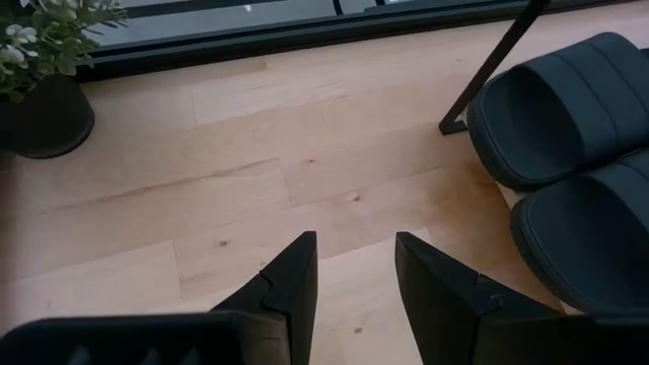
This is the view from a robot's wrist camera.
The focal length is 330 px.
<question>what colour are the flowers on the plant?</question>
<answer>White</answer>
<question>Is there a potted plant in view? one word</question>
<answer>Yes</answer>
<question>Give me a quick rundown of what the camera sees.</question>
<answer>The view is of a light wood plank floor, with the dark gripper fingers at the bottom edge. A potted plant with small flowers sits at the upper left, and a pair of dark slides is on the right next to a thin black metal leg. A black frame with glass runs along the top.</answer>
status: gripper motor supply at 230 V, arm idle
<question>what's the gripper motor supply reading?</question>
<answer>The gripper motor supply is at 230 V.</answer>
<question>Estimate, in the real 3D scene, the distance from the black slides at (568, 152) to the point at (431, 305). Roughly is fine.</question>
<answer>214 mm.</answer>
